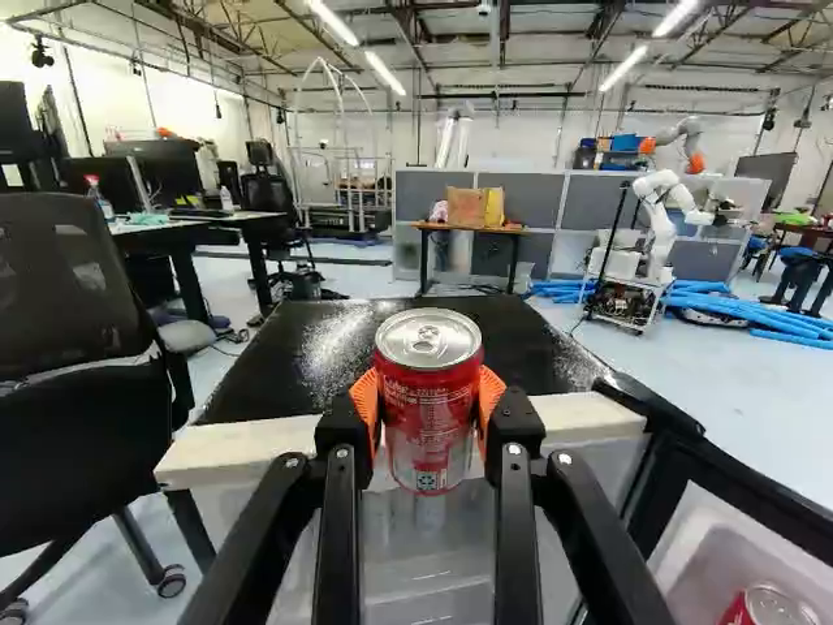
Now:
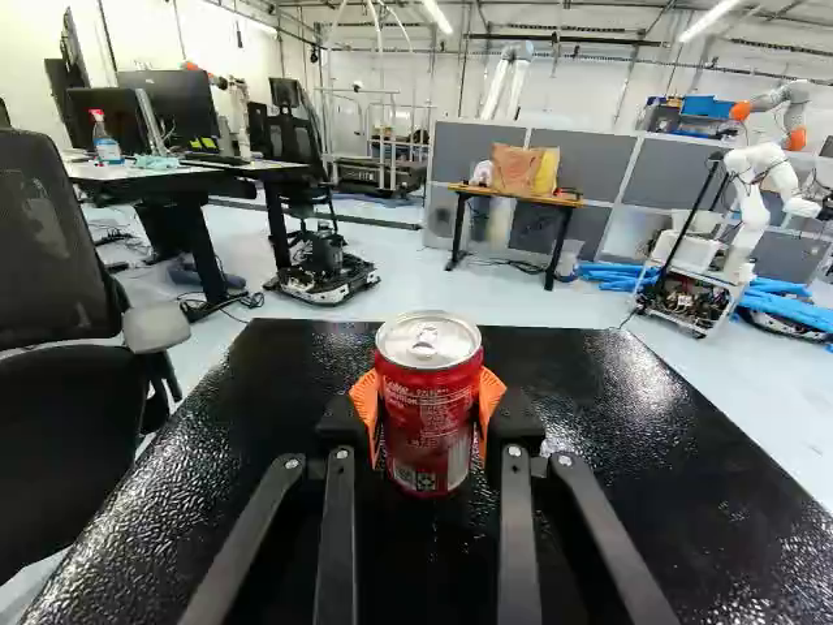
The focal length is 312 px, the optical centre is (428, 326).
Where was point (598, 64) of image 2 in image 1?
[534, 114]
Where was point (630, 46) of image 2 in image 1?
[560, 97]
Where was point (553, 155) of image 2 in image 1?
[497, 193]
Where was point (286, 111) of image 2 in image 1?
[262, 169]
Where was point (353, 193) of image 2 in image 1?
[325, 237]
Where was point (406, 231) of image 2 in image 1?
[377, 267]
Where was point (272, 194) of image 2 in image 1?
[254, 241]
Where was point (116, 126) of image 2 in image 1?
[108, 189]
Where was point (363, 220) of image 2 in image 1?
[337, 260]
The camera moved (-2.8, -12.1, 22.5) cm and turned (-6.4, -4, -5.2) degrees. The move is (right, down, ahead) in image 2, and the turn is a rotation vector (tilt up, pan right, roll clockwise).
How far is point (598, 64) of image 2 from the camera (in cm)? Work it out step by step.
Match in image 1: (534, 114)
Lens distortion: small
Corrected for the turn = (534, 114) rotated by (6.4, 4, 5.2) degrees = (593, 64)
Shift in x = 593 - 598 = -5 px, too small to triangulate
Depth by eye: about 567.2 cm
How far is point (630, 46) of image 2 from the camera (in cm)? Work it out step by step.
Match in image 1: (560, 97)
Lens distortion: too large to triangulate
Depth by eye: about 553.0 cm
